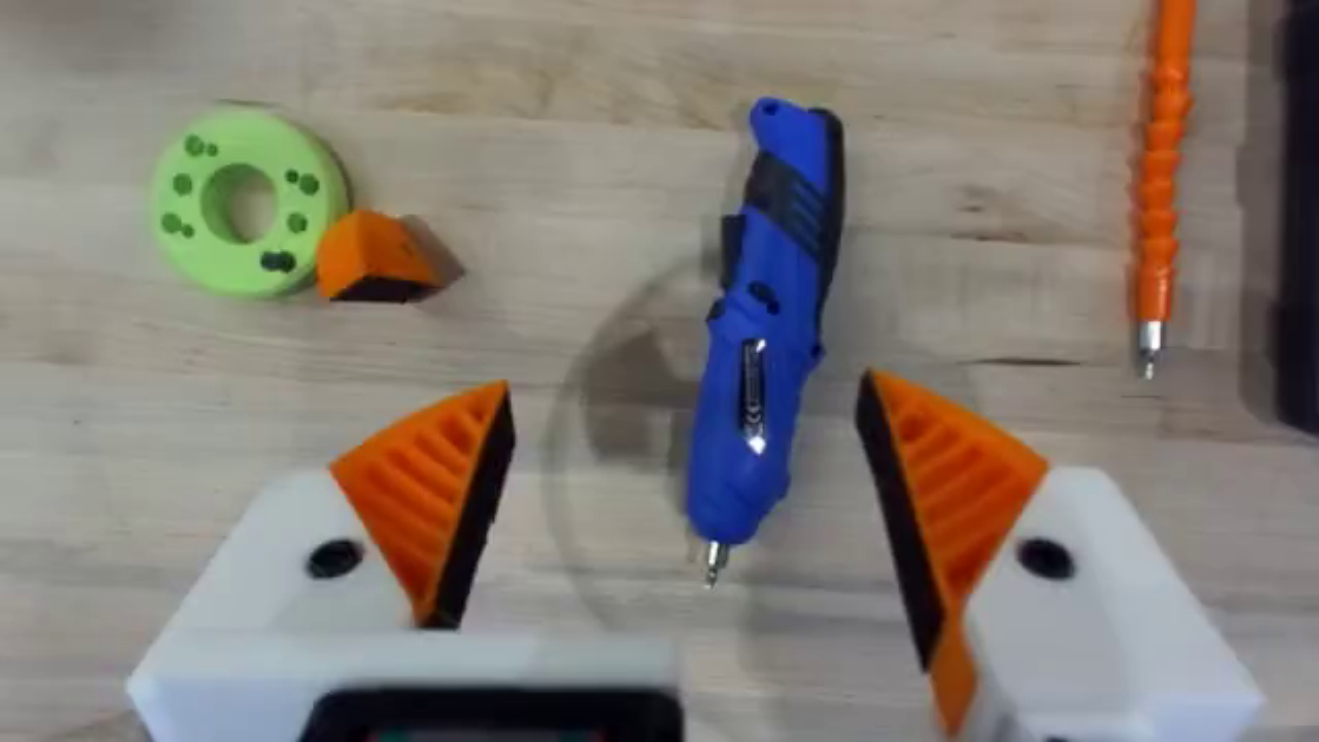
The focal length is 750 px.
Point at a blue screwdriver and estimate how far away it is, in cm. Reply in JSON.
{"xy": [761, 328], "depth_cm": 33.7}
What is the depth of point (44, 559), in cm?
38.9
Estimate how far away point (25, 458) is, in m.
0.386
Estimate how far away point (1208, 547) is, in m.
0.385
